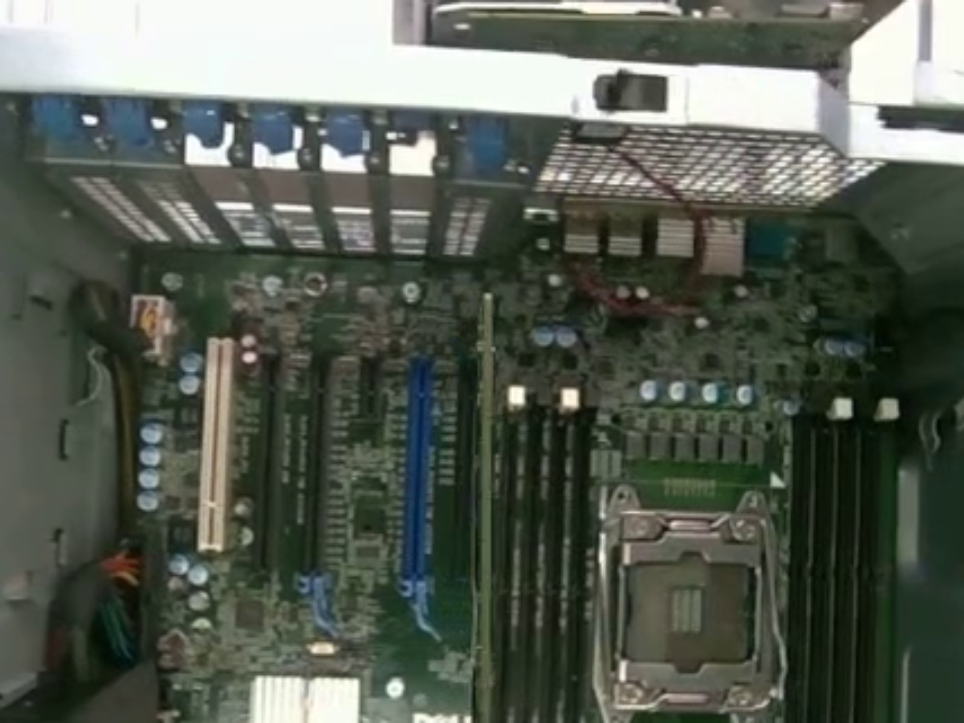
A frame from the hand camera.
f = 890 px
Give your best guess for how wide the processor socket is. (Unit: cm) Answer: about 7.7 centimeters
So how far away from us is the processor socket in this picture (cm)? Answer: about 37.3 centimeters
